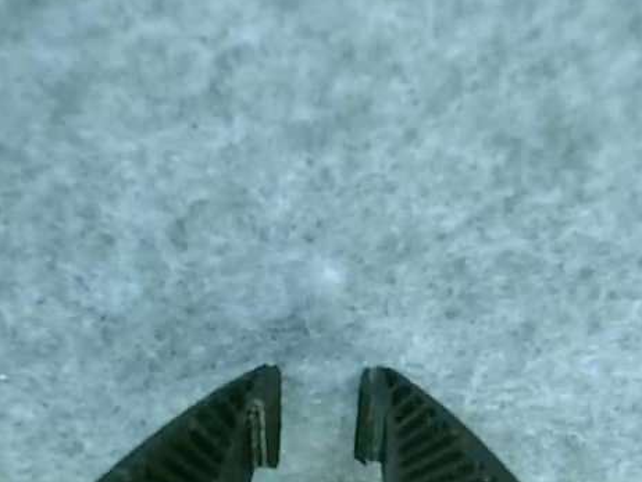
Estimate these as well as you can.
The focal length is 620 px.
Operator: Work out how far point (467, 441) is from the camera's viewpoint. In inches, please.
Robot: Its depth is about 3.7 in.
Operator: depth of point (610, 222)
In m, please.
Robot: Roughly 0.108 m.
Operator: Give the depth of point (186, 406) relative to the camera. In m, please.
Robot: The depth is 0.123 m.
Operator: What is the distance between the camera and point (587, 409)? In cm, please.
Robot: Depth: 12.3 cm.
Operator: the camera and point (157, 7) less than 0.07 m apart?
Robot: no
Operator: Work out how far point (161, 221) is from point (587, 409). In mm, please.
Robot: Somewhere around 89 mm.
